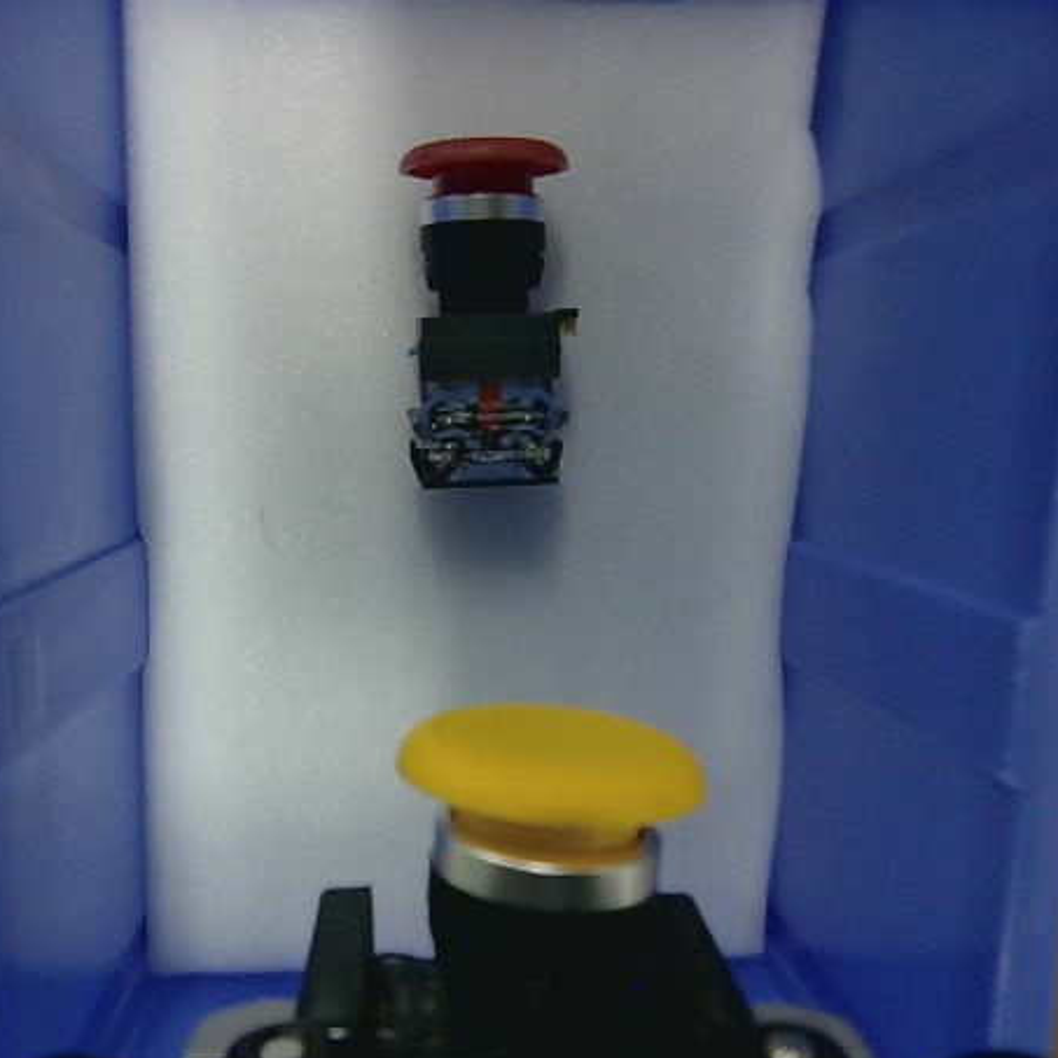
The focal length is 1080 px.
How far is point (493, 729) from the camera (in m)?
0.17
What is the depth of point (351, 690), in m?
0.29
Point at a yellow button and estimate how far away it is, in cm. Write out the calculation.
Pixel: (529, 764)
Edges: (403, 751), (705, 782)
Size in the image = sqrt((705 - 403)^2 + (782 - 751)^2) = 304 px
Actual size: about 4.5 cm
Distance from the camera = focal length * actual size / size in the image = 1080 * 4.5 / 304 = 16.0 cm
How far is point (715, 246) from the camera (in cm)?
27.8
